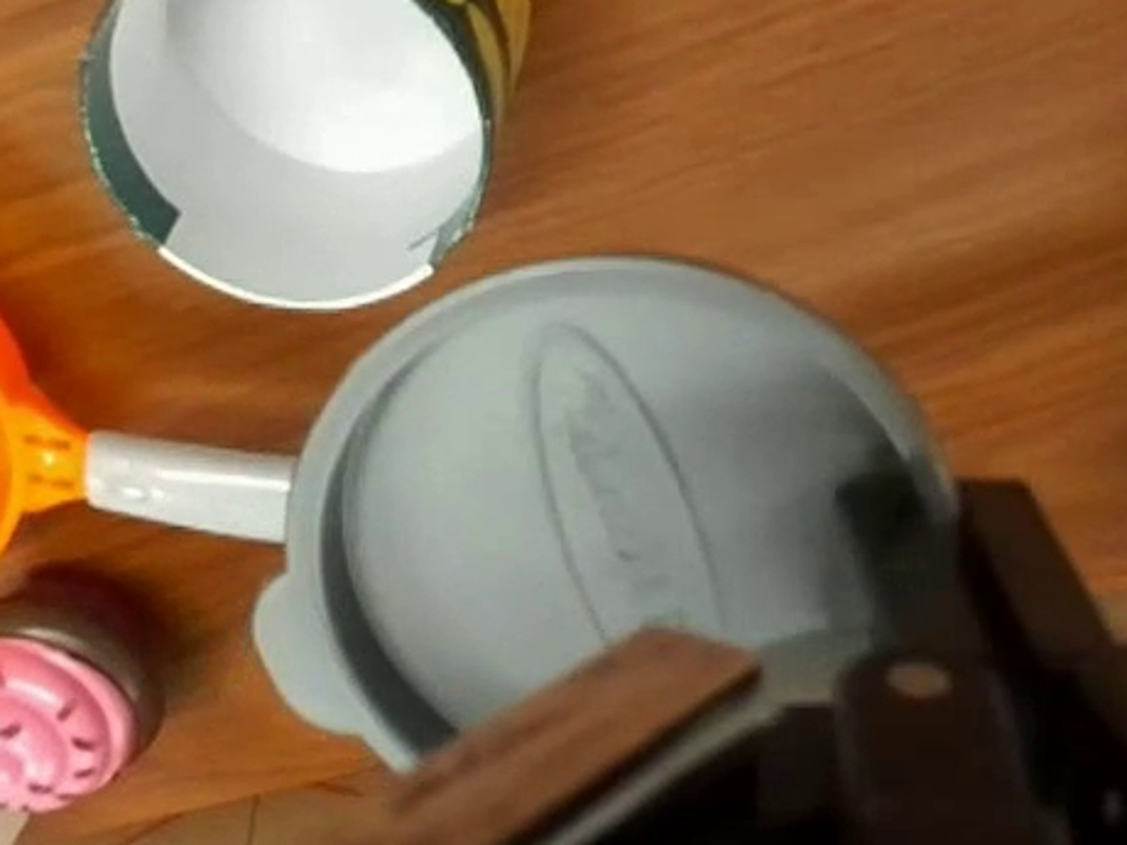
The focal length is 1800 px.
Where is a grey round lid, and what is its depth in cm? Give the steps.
Location: (591, 454)
Opposite edges: (291, 563), (900, 390)
Size in pixels = √((900 - 291)² + (563 - 390)²) = 633 px
Real size ≈ 6.6 cm
Distance from the camera = focal length · real size / size in pixels = 1800 · 6.6 / 633 = 18.8 cm
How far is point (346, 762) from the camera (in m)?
0.43
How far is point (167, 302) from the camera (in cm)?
36.1
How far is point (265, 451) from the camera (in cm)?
38.1
